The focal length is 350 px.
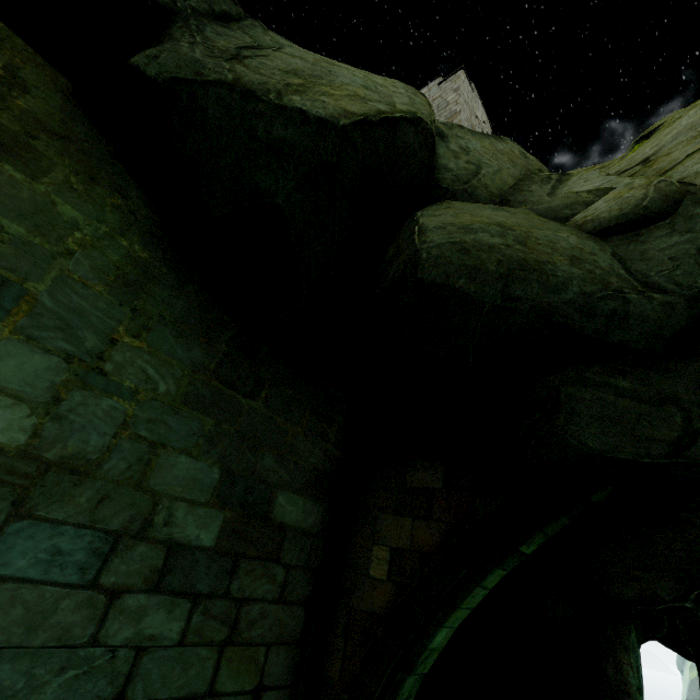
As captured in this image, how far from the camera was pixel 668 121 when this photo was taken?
5.07 meters

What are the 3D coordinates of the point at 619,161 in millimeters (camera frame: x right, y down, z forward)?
(4330, -3030, 5621)

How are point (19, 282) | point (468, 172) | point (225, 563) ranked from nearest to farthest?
1. point (19, 282)
2. point (225, 563)
3. point (468, 172)

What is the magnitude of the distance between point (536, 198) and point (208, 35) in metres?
4.44

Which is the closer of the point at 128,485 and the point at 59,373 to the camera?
the point at 59,373

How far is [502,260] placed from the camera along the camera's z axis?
3477 millimetres

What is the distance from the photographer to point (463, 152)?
4969 mm

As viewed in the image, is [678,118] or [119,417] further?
[678,118]

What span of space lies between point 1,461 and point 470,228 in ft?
15.4

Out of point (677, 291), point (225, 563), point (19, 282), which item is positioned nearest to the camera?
point (19, 282)

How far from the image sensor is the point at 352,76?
4.18 meters

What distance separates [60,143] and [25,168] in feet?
1.61

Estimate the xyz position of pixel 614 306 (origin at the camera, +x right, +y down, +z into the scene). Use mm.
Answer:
(2636, -431, 3492)

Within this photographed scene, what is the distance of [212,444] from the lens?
4.25 meters

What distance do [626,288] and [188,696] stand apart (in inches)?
238

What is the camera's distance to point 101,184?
385 cm

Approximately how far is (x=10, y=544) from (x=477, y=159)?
663 centimetres

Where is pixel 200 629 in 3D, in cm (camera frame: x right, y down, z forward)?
(-160, 300, 375)

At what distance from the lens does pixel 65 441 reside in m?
3.19

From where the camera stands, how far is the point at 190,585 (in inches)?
148

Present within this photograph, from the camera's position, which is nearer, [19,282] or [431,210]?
[19,282]

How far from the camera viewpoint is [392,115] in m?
3.87

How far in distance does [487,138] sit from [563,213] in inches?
77.1
